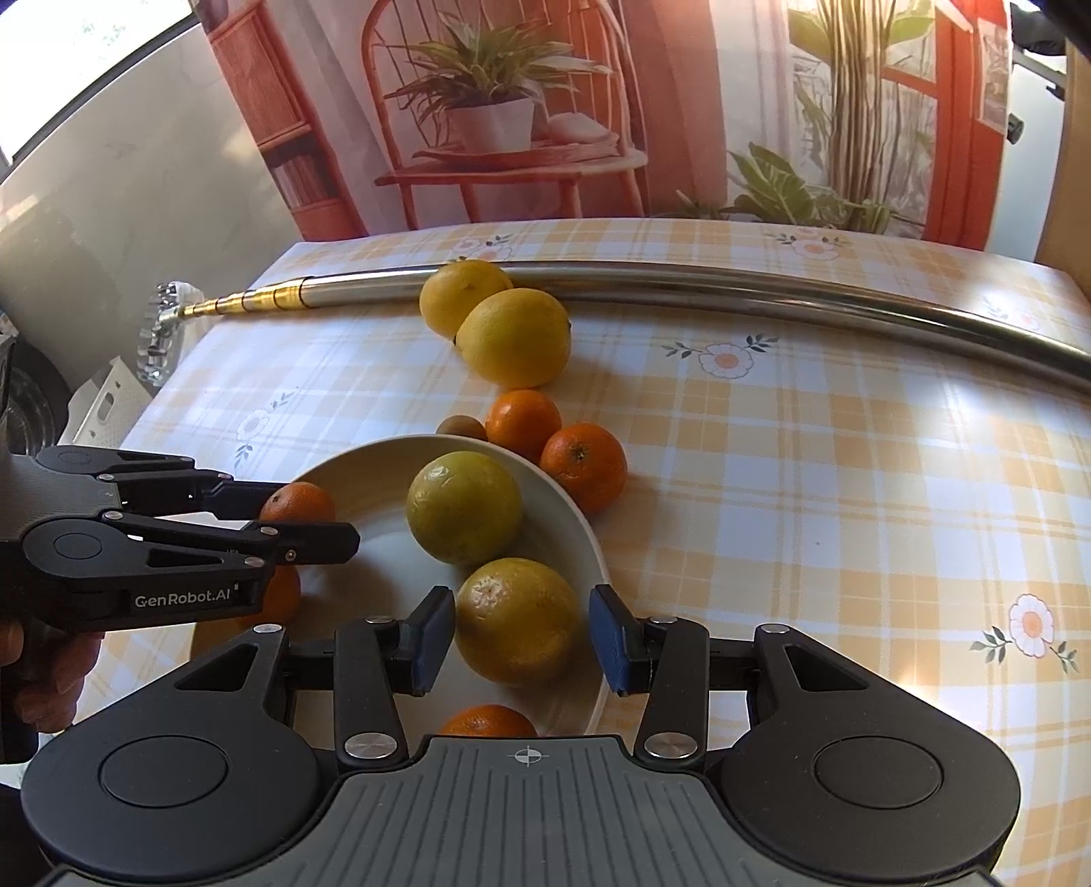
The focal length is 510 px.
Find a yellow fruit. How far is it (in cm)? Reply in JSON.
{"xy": [515, 621], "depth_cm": 13.7}
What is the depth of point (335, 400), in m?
0.329
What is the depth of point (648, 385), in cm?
27.2
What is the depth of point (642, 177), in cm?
61.8
